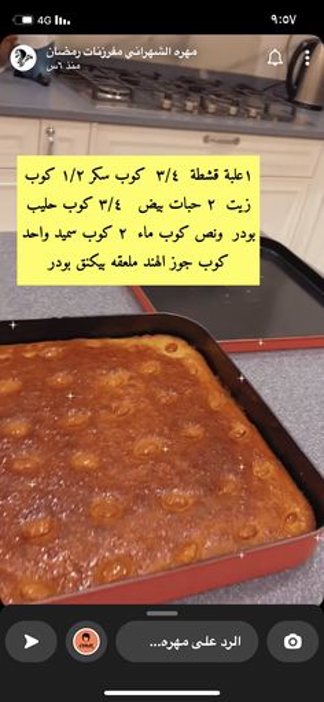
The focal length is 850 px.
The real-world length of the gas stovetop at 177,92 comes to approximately 0.82 m.
